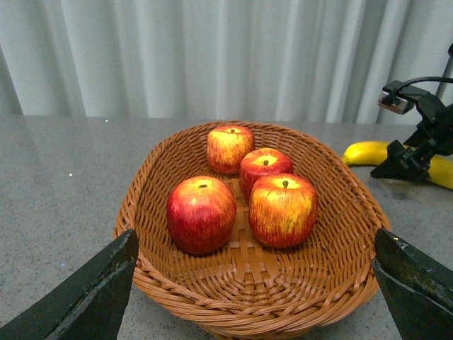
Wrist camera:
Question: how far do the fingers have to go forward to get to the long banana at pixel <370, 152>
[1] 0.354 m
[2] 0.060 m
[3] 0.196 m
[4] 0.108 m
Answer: [1]

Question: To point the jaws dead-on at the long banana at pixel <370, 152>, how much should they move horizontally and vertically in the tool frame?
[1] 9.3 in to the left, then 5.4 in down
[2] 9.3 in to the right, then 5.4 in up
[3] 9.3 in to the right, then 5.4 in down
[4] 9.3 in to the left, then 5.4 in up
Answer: [3]

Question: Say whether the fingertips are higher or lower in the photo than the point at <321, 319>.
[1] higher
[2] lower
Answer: [1]

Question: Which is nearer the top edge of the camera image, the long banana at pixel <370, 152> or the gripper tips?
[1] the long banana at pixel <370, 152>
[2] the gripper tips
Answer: [1]

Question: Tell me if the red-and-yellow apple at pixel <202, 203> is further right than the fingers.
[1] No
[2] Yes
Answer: [1]

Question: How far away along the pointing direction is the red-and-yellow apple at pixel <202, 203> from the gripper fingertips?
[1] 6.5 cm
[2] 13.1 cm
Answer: [2]

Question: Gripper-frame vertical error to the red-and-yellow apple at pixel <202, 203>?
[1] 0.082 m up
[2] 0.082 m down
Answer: [2]

